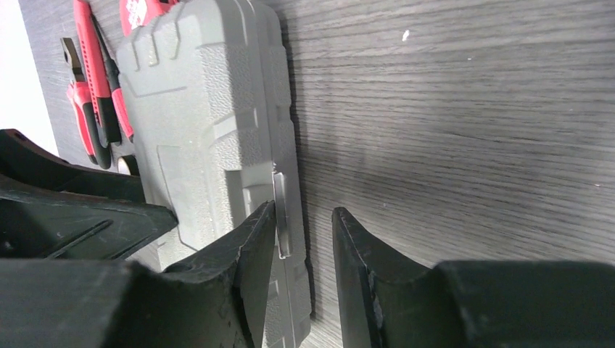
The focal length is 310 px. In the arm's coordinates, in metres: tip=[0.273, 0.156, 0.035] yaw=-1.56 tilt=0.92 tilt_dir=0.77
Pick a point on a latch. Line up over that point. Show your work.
Latch: pixel (281, 217)
Where the gripper would land: (334, 198)
Gap right in the picture ≈ -0.008 m
Gap up in the picture ≈ -0.005 m
Picture right, in the arm's axes = (cos(yaw), sin(yaw)) = (cos(-1.56), sin(-1.56)) = (0.011, -1.000)
Picture up, in the arm's axes = (-sin(yaw), cos(yaw)) = (1.000, 0.011)
Move = gap right × picture right + gap up × picture up = -0.008 × (0.011, -1.000) + (-0.005) × (1.000, 0.011) = (-0.005, 0.008) m
Target = tip + move = (0.273, 0.156) + (-0.005, 0.008) = (0.268, 0.164) m
Distance to move = √((-0.005)² + 0.008²) = 0.009 m
Lined up before moving (within 0.02 m)? 0.009 < 0.02, so yes
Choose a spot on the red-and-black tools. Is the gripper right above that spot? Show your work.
Red-and-black tools: pixel (94, 101)
Where the gripper would land: (334, 198)
Gap right in the picture ≈ -0.327 m
Gap up in the picture ≈ 0.042 m
Picture right, in the arm's axes = (cos(yaw), sin(yaw)) = (cos(-1.56), sin(-1.56)) = (0.011, -1.000)
Picture up, in the arm's axes = (-sin(yaw), cos(yaw)) = (1.000, 0.011)
Move = gap right × picture right + gap up × picture up = -0.327 × (0.011, -1.000) + 0.042 × (1.000, 0.011) = (0.038, 0.327) m
Target = tip + move = (0.273, 0.156) + (0.038, 0.327) = (0.311, 0.483) m
Distance to move = √(0.038² + 0.327²) = 0.329 m
Lined up (within 0.02 m)? 0.329 ≥ 0.02, so no
